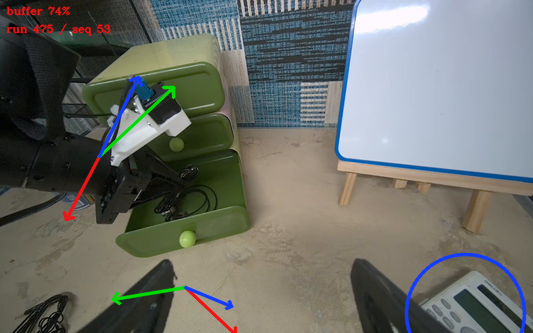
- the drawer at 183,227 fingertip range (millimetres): 232
